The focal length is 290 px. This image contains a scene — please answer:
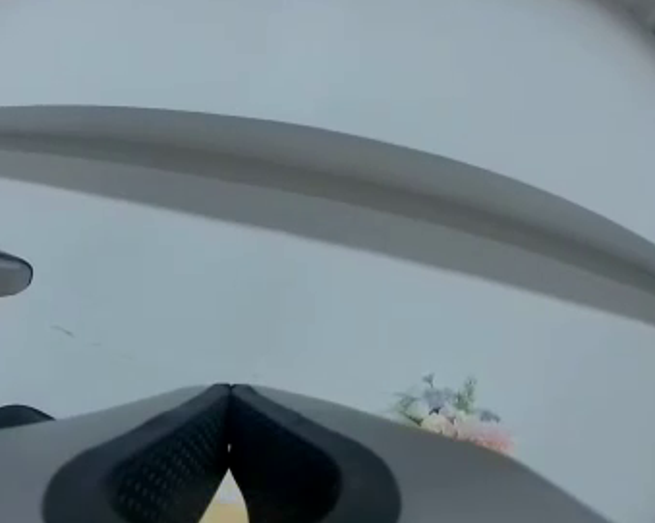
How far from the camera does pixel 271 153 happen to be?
0.593 metres

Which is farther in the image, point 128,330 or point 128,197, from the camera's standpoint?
point 128,197

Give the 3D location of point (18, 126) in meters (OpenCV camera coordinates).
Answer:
(-0.853, -0.400, 0.477)

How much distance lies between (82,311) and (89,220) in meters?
0.223

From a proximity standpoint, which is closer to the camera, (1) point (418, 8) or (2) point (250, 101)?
(2) point (250, 101)

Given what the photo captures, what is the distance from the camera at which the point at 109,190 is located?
0.556 metres

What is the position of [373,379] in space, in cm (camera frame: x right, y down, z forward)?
(9.8, 23.1, 57.9)

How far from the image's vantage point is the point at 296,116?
1.603 ft

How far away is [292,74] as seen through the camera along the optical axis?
0.510 meters

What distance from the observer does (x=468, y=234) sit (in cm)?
68.1

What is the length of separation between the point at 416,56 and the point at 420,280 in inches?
18.87

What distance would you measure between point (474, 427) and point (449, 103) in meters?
0.572

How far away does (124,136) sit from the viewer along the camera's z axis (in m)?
0.550

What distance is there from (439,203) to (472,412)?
0.434 m

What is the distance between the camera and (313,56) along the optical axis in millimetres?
529

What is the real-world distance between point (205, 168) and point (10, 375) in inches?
28.46

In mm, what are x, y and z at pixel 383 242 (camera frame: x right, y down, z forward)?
(120, -40, 641)

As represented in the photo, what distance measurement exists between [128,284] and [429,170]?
0.668 m

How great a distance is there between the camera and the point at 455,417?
45.2cm

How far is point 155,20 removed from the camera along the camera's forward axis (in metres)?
0.503
